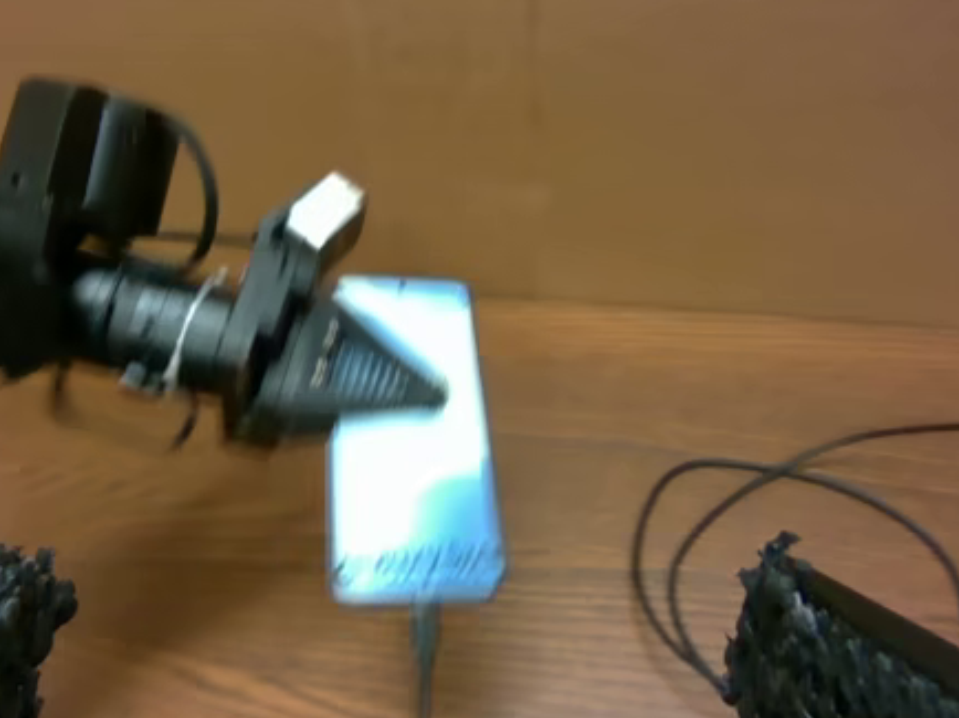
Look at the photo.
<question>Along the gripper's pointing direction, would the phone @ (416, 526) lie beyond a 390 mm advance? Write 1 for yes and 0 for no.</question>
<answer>0</answer>
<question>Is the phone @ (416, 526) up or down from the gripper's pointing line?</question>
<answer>down</answer>
